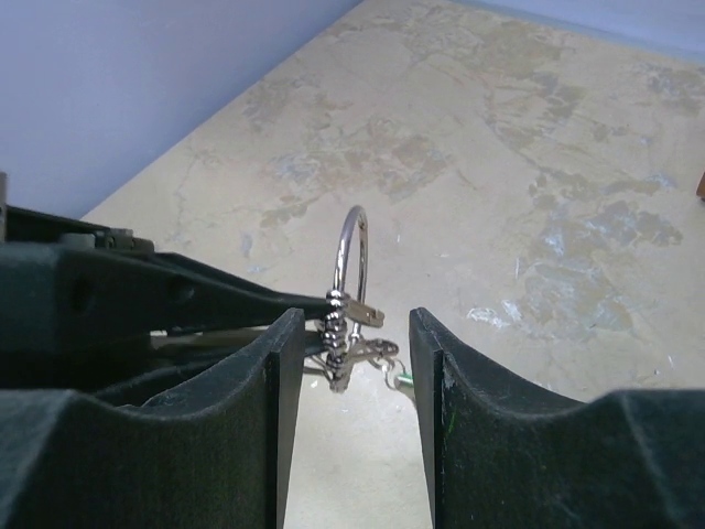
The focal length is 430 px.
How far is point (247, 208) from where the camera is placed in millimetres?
523

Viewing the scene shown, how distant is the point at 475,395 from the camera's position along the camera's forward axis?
0.242 feet

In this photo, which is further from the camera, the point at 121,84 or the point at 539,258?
the point at 121,84

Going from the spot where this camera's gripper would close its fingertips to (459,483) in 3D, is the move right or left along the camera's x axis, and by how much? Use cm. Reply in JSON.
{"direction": "right", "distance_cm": 1.8}

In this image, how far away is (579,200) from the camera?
0.376 meters

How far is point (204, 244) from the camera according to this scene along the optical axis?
0.515 meters

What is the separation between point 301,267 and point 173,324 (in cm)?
32.1

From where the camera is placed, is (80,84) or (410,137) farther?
(80,84)

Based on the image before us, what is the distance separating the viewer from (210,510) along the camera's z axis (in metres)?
0.063

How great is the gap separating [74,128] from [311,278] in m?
0.455

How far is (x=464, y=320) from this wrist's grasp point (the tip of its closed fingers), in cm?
22.3

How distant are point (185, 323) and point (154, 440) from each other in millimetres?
85

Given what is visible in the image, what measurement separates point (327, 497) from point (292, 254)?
0.778 feet

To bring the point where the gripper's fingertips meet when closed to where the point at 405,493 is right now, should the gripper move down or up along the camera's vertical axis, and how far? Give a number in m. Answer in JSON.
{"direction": "down", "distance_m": 0.140}

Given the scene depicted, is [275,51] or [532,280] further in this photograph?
[275,51]

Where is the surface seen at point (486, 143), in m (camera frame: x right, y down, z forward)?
(0.131, -0.131, 0.448)

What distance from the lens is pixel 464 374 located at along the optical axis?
0.088m

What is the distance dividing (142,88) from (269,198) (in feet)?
1.000

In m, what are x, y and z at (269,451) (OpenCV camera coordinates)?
(-0.019, 0.037, 0.088)

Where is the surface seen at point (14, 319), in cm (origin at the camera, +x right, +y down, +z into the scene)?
(-6.9, 1.0, 8.5)

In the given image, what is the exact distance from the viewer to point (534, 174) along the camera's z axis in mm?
406

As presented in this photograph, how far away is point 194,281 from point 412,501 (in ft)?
0.802

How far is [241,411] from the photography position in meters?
0.069

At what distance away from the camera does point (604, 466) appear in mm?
36

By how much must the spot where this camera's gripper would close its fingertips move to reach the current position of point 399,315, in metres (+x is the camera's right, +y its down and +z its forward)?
(0.035, 0.024, 0.227)

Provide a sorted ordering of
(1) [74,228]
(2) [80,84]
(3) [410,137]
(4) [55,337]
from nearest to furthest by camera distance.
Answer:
(4) [55,337], (1) [74,228], (3) [410,137], (2) [80,84]

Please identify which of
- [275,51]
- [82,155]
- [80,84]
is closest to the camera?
[80,84]
